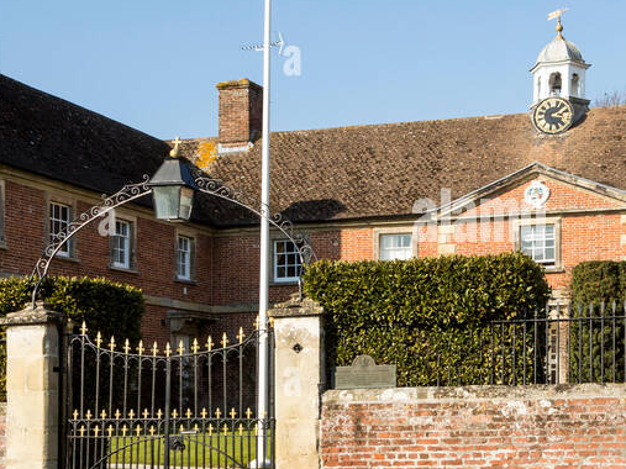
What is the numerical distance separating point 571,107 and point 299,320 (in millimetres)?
24486

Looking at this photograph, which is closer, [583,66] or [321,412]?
[321,412]

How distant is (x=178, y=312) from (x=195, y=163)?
5907mm

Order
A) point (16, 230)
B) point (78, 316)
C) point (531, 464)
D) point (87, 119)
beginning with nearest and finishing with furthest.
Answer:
point (531, 464)
point (78, 316)
point (16, 230)
point (87, 119)

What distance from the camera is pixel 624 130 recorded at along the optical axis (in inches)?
1353

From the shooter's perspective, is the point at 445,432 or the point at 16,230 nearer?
the point at 445,432

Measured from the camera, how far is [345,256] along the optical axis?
34.3 metres

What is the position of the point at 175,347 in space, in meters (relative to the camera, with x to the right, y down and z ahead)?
(-3.68, 3.09, 33.76)

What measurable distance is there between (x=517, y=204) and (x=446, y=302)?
48.4 ft

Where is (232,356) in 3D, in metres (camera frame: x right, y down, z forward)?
(-2.05, 3.17, 32.00)

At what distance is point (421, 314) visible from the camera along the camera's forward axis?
1854 centimetres

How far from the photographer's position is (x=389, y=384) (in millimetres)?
12280

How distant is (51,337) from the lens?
537 inches

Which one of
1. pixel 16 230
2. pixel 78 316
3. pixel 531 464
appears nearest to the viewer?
pixel 531 464

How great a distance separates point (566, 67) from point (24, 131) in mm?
15739

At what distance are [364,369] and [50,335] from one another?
3562mm

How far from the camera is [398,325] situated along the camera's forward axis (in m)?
17.2

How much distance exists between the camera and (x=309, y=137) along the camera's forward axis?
127ft

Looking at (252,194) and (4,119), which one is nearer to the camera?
(4,119)

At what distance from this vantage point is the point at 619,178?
32.1 m

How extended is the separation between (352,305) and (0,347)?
17.1ft

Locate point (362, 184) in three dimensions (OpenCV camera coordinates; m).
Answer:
(1.46, -1.45, 35.53)

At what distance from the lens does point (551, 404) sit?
11.6m
